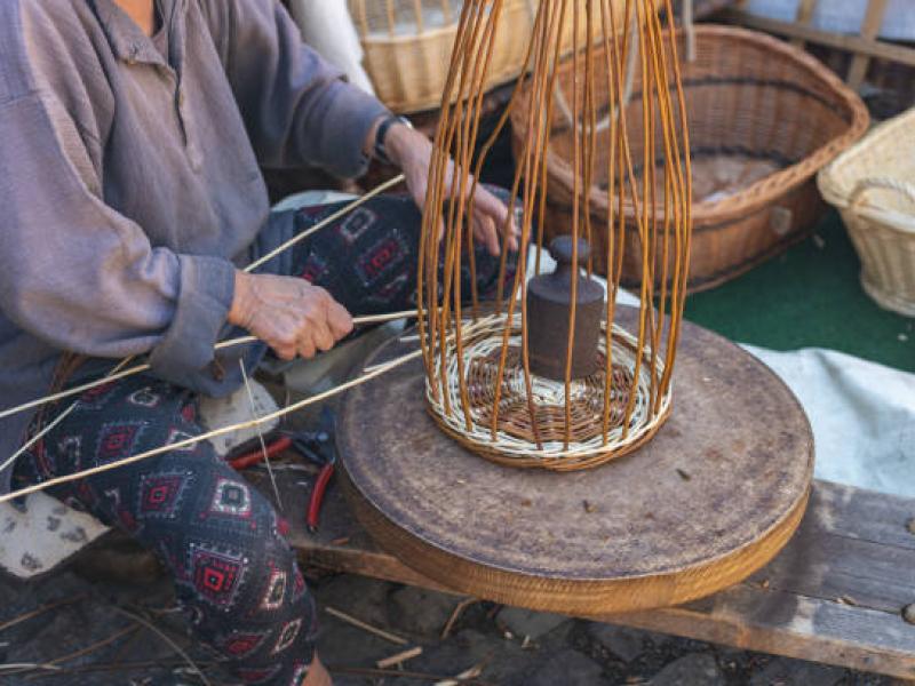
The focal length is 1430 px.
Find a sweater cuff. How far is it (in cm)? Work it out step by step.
Position in the image: (196, 316)
Edges: (173, 377), (217, 257)
Span in the image = √((217 − 173)² + (377 − 257)²) = 128 px
Physical span ≈ 11.7 cm
Distance = focal length × physical span / span in the image = 1430 × 11.7 / 128 = 130.7 cm
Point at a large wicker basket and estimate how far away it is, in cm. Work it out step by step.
Position in the image: (732, 151)
Edges: (547, 233), (849, 89)
Span in the image = √((849 − 547)² + (233 − 89)²) = 335 px
Physical span ≈ 52.8 cm
Distance = focal length × physical span / span in the image = 1430 × 52.8 / 335 = 225.4 cm
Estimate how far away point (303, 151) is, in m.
1.62
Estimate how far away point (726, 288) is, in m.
2.11
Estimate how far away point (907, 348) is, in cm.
195.5
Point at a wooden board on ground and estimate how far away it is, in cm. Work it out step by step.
Position in the image: (588, 513)
Edges: (355, 503), (808, 483)
Span in the image = √((808 − 355)² + (503 − 483)²) = 453 px
Physical span ≈ 41.2 cm
Distance = focal length × physical span / span in the image = 1430 × 41.2 / 453 = 130.1 cm
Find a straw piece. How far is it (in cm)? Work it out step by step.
Position in the image: (366, 627)
Edges: (324, 608), (407, 644)
Span in the image = √((407 − 324)² + (644 − 608)²) = 90 px
Physical span ≈ 10.0 cm
Distance = focal length × physical span / span in the image = 1430 × 10.0 / 90 = 158.9 cm
